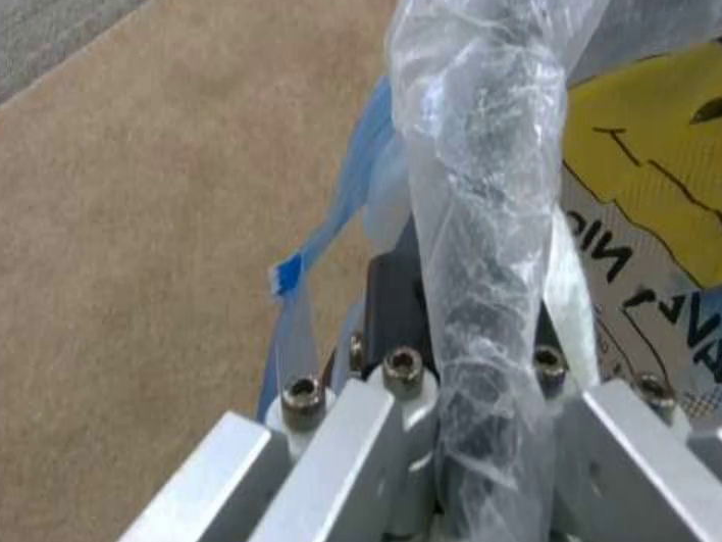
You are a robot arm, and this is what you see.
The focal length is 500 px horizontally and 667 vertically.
The distance from the camera to the point at (251, 496) is 8.1 centimeters.
distance from the point at (125, 250) to the point at (195, 22) is roughly 32.3 centimeters
The distance between the lens and the point at (430, 430) is 9.7 centimeters.
The vector from the point at (430, 430) to the point at (352, 399) has a length of 1.8 centimeters.
